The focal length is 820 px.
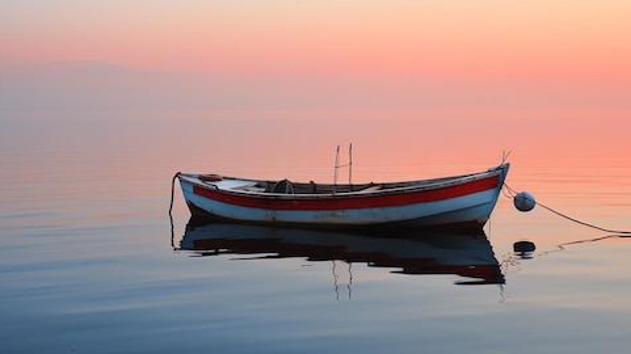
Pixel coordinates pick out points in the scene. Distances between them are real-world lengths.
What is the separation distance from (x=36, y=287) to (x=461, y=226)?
12845mm

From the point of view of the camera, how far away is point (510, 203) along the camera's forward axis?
1304 inches

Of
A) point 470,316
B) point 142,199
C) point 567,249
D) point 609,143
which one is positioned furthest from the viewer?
point 609,143

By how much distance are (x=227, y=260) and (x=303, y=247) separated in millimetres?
2731

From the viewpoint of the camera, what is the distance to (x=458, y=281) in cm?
1823

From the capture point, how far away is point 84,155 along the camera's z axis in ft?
206

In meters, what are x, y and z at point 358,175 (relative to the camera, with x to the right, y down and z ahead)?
(2.53, -0.12, 48.00)

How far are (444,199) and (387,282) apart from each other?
690 cm

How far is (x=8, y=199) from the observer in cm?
3356

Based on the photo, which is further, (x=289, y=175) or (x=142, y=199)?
(x=289, y=175)

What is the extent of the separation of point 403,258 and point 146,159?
133 ft

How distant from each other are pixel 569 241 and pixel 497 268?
4748 millimetres

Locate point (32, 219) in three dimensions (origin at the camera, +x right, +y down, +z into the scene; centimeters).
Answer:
(-966, 145, 2792)

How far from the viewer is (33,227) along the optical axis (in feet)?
85.7

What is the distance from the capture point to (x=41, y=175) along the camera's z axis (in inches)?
1783

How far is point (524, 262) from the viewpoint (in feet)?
67.6

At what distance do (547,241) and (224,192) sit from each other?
10.4 m

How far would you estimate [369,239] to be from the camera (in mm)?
24214

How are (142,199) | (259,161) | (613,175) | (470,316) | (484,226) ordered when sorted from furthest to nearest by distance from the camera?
(259,161)
(613,175)
(142,199)
(484,226)
(470,316)

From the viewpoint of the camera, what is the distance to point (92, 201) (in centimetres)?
3359

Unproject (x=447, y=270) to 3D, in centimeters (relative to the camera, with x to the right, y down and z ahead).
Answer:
(314, 222, 1951)

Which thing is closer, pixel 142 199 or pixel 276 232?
pixel 276 232

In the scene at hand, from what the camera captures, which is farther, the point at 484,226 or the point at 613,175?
the point at 613,175
